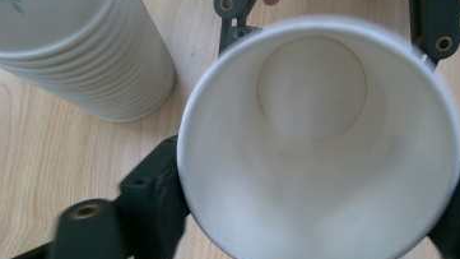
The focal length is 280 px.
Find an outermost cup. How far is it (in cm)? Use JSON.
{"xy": [320, 140], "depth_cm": 12.3}
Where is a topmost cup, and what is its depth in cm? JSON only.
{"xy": [49, 21], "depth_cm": 9.5}
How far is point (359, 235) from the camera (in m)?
0.084
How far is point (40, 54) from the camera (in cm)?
10.4
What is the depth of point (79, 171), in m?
0.187
